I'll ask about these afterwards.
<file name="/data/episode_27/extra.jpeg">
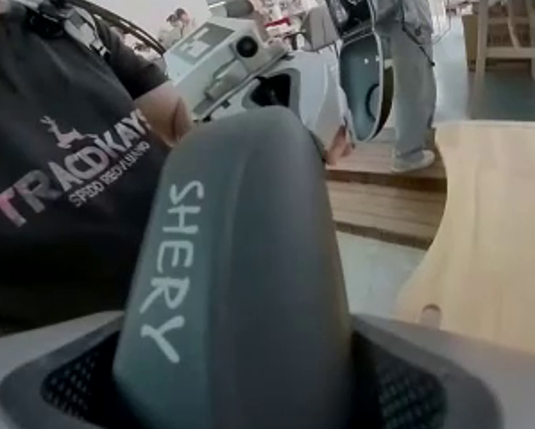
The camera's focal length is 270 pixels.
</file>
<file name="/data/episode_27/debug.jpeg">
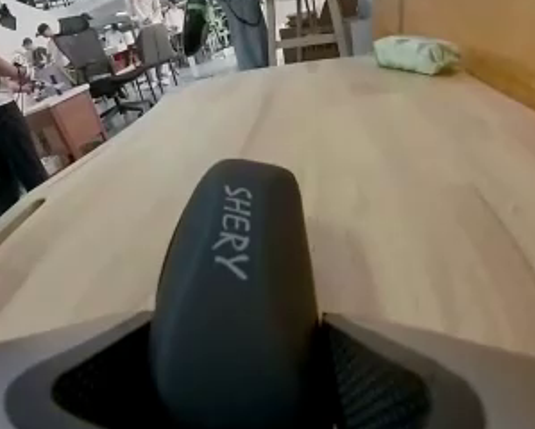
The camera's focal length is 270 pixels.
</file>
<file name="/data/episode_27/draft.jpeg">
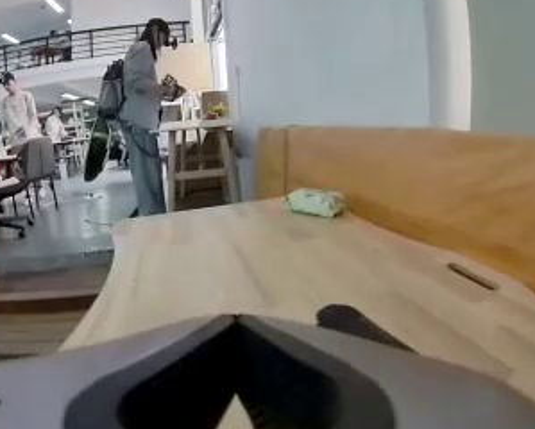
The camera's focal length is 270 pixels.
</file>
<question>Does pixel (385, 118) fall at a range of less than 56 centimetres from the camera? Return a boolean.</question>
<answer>False</answer>
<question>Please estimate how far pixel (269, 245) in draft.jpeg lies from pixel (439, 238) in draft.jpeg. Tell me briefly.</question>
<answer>Just about 40.1 centimetres.</answer>
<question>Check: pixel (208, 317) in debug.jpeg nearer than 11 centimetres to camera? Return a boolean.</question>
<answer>True</answer>
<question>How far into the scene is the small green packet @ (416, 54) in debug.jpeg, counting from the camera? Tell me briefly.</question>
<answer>Estimated at 43.5 centimetres.</answer>
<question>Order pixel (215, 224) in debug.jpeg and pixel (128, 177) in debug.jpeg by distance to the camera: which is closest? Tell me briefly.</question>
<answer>The closer one is pixel (215, 224) in debug.jpeg.</answer>
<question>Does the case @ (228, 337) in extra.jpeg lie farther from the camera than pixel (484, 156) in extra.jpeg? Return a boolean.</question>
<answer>False</answer>
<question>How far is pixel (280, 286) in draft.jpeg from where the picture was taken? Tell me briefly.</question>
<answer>It's about 49.8 centimetres away.</answer>
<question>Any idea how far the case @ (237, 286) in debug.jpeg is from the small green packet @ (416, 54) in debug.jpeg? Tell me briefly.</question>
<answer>Looks like 55.8 centimetres.</answer>
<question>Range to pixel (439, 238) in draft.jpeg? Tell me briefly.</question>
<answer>It's roughly 58.2 centimetres from the lens.</answer>
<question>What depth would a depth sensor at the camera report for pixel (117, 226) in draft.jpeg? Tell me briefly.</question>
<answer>Close to 79.2 centimetres.</answer>
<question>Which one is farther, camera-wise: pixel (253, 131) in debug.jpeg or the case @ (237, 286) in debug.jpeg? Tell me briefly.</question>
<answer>Farther: pixel (253, 131) in debug.jpeg</answer>
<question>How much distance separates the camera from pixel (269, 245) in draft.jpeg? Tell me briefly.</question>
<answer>Pixel (269, 245) in draft.jpeg sits about 65.8 centimetres away.</answer>
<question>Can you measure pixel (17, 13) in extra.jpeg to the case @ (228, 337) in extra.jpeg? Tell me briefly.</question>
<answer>About 34.8 centimetres.</answer>
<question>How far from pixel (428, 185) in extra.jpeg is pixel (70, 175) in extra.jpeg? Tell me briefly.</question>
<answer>About 155.8 centimetres apart.</answer>
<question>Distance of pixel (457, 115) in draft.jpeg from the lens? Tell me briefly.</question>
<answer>Pixel (457, 115) in draft.jpeg sits about 60.6 centimetres away.</answer>
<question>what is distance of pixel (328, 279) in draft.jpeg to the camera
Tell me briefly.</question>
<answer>Its depth is about 51.3 centimetres.</answer>
